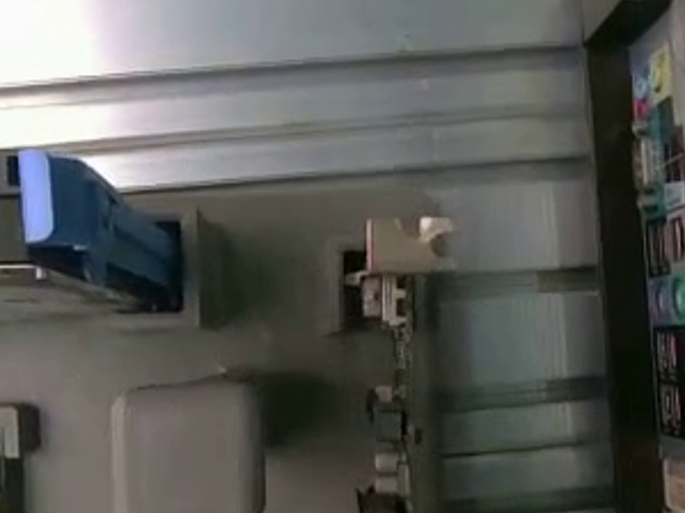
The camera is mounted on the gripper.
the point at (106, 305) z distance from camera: 0.259m
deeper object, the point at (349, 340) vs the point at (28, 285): the point at (349, 340)
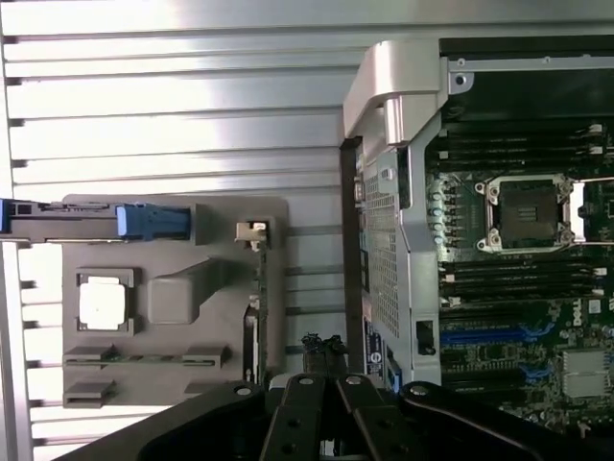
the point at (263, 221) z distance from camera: 0.330m
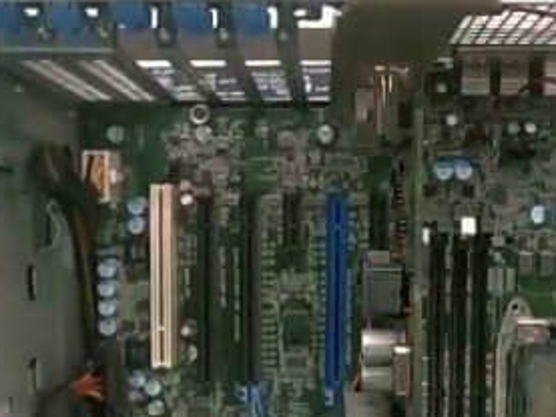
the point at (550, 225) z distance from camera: 0.372m
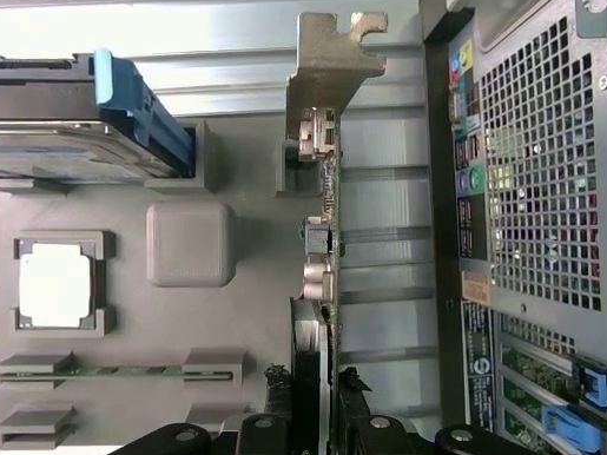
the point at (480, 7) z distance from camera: 0.249m
